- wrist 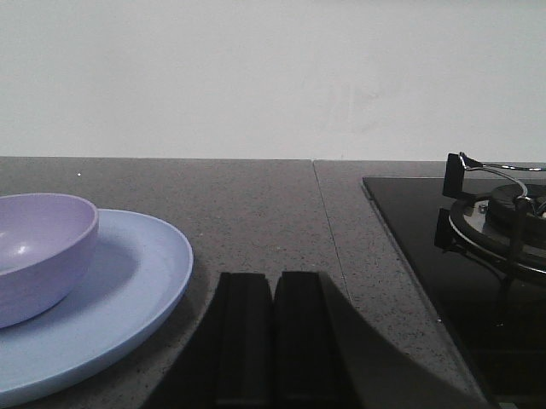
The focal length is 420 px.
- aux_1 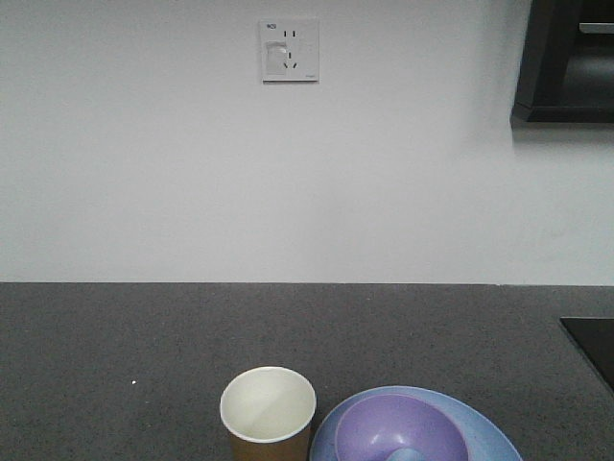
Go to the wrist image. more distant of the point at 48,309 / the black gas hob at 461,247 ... the black gas hob at 461,247
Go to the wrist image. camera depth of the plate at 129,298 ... 30.0 cm
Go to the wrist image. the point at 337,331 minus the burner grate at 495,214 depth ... -33.1 cm
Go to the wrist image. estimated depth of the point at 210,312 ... 9.3 cm
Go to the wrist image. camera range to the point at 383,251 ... 39.2 cm
